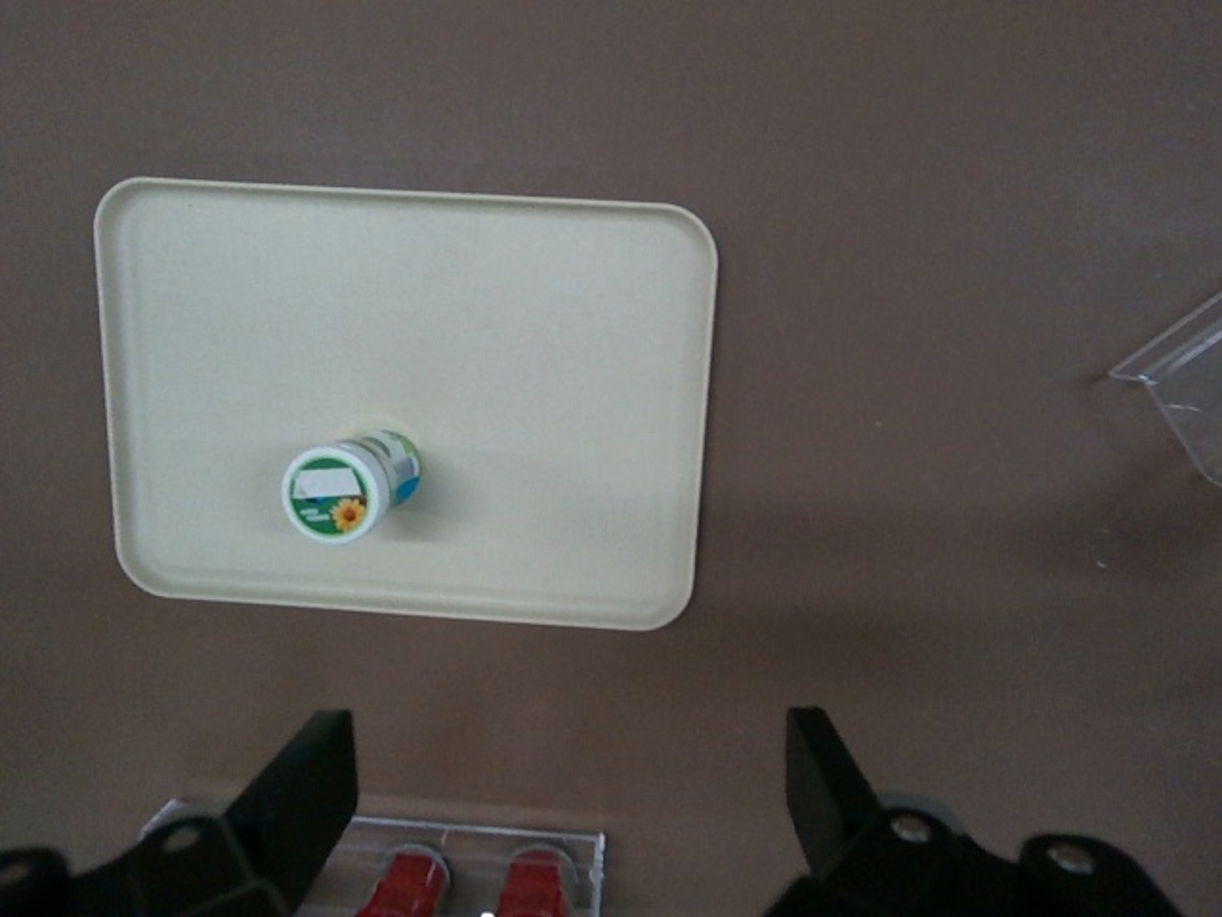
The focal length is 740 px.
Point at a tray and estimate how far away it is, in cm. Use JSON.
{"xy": [554, 325], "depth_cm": 46.0}
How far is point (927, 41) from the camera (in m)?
0.425
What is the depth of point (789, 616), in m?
0.491
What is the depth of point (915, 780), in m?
0.509
